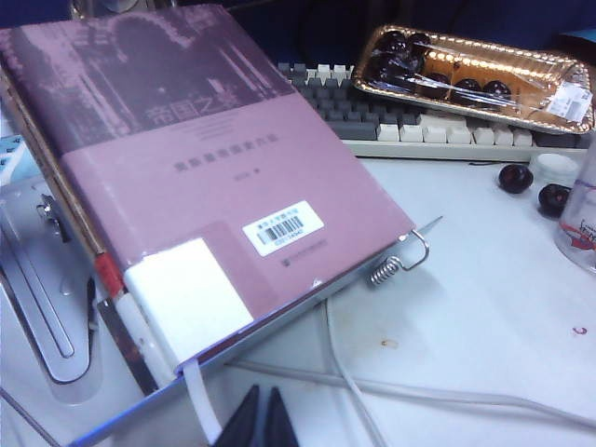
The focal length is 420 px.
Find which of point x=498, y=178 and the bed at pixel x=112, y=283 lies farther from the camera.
No bed visible.
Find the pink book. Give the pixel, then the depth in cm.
x=187, y=178, 21 centimeters
